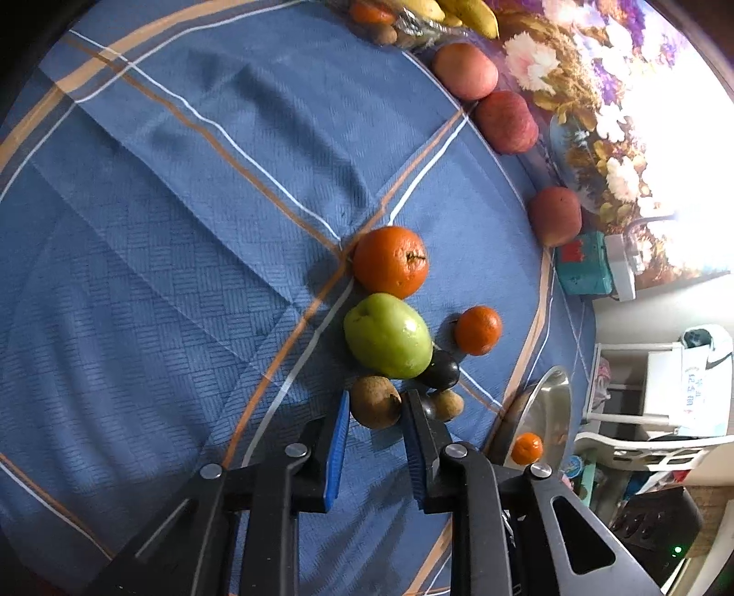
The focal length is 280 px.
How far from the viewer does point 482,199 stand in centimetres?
22.6

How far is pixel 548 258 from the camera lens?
0.33m

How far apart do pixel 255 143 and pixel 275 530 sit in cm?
16.0

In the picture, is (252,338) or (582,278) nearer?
(252,338)

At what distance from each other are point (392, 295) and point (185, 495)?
12.3 cm

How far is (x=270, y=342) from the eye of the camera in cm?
12.3

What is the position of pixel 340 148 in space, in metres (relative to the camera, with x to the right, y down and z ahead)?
(-0.018, -0.101, 0.140)

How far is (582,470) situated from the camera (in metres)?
0.48

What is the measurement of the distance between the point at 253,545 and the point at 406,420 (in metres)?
0.08

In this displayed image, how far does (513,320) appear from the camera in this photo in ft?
0.81

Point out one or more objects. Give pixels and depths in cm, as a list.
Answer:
- brown fuzzy kiwi (375, 401): 12.4 cm

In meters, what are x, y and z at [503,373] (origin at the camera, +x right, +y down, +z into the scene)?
(0.124, 0.048, 0.241)

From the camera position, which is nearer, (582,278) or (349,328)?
(349,328)

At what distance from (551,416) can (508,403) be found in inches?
5.83

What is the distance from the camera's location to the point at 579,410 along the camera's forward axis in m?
0.47

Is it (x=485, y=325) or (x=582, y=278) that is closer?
(x=485, y=325)

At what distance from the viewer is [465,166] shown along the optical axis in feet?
0.70

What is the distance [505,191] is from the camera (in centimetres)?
25.7
